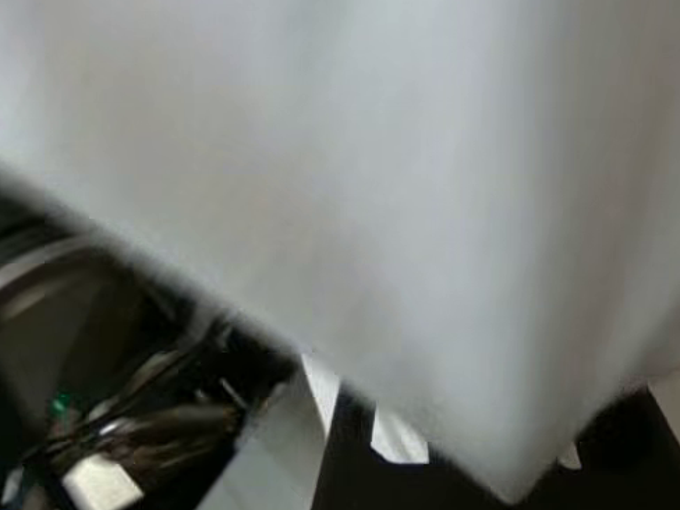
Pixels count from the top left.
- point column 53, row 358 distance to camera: 0.387 m
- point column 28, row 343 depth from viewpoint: 0.389 m
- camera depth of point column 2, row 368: 0.337 m
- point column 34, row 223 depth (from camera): 0.414 m
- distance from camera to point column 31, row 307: 0.399 m
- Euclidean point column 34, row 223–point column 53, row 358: 0.066 m
